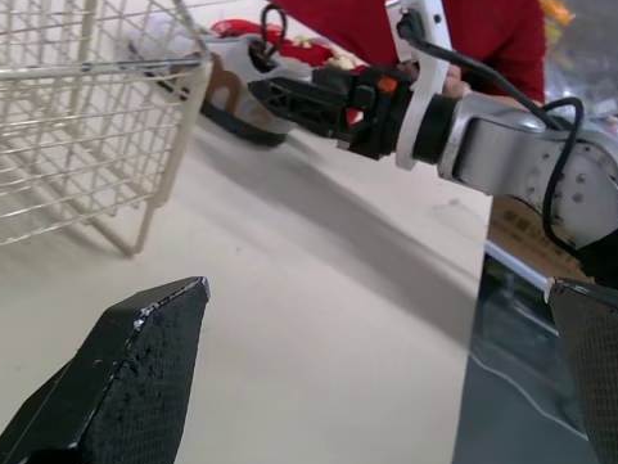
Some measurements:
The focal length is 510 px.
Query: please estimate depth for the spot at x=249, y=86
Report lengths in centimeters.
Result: 34.5 centimeters
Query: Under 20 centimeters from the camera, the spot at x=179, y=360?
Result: Yep
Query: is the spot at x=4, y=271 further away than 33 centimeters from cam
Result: Nope
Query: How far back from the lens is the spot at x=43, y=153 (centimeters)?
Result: 24.7 centimeters
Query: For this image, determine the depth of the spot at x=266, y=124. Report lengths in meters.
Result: 0.364 meters
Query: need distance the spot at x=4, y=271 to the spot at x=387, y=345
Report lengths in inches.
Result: 7.2 inches
